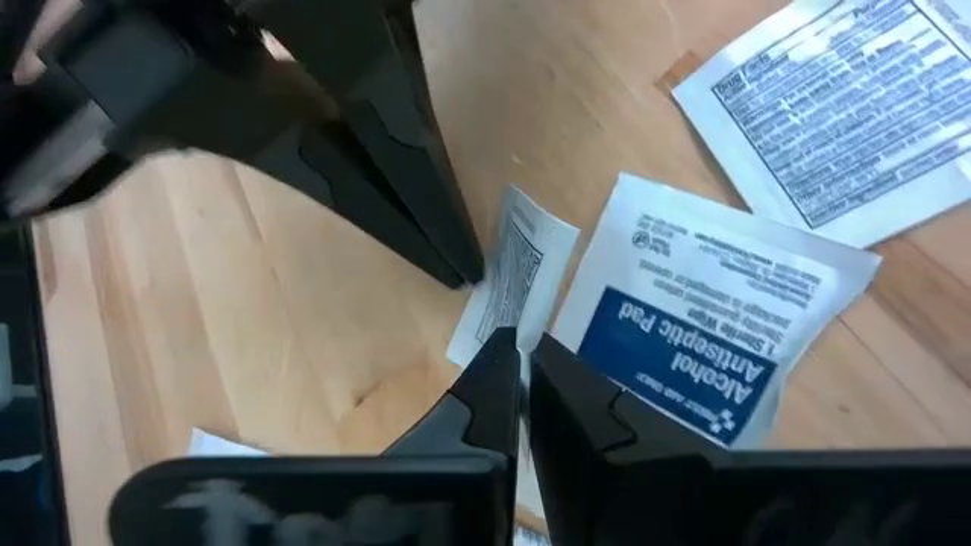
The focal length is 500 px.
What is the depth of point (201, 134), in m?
0.10
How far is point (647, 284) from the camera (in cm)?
10.9
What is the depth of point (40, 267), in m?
0.31
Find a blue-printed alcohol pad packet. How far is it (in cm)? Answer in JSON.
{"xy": [709, 288], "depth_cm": 10.2}
